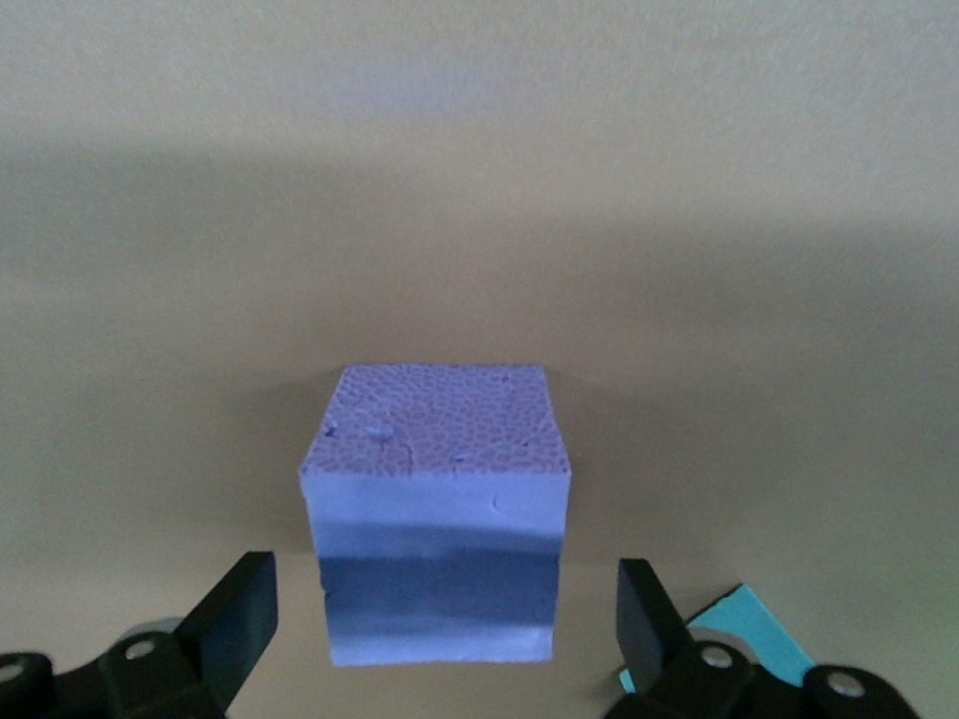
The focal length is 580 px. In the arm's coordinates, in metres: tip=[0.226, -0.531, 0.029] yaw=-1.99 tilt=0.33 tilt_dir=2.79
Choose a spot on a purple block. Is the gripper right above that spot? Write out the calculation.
Purple block: at (436, 514)
Going straight down, the gripper lands at: (447, 585)
Offset right in the picture ~ 0.000 m
Offset up in the picture ~ 0.040 m
Picture right, in the arm's axes = (cos(yaw), sin(yaw)) = (cos(-1.99), sin(-1.99)) = (-0.407, -0.913)
Picture up, in the arm's axes = (-sin(yaw), cos(yaw)) = (0.913, -0.407)
Move = offset right * picture right + offset up * picture up = 0.000 * (-0.407, -0.913) + 0.040 * (0.913, -0.407) = (0.037, -0.016) m
Goal = tip + move = (0.226, -0.531) + (0.037, -0.016) = (0.263, -0.547) m
Distance to move = sqrt(0.037**2 + (-0.016)**2) = 0.040 m
Lined up (within 0.02 m)? 0.040 >= 0.02, so no
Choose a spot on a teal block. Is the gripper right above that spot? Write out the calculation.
Teal block: at (745, 622)
Going straight down, the gripper lands at: (447, 585)
Offset right in the picture ~ 0.111 m
Offset up in the picture ~ -0.059 m
Picture right, in the arm's axes = (cos(yaw), sin(yaw)) = (cos(-1.99), sin(-1.99)) = (-0.407, -0.913)
Picture up, in the arm's axes = (-sin(yaw), cos(yaw)) = (0.913, -0.407)
Move = offset right * picture right + offset up * picture up = 0.111 * (-0.407, -0.913) + (-0.059) * (0.913, -0.407) = (-0.099, -0.077) m
Goal = tip + move = (0.226, -0.531) + (-0.099, -0.077) = (0.127, -0.608) m
Distance to move = sqrt((-0.099)**2 + (-0.077)**2) = 0.125 m
Lined up (within 0.02 m)? 0.125 >= 0.02, so no
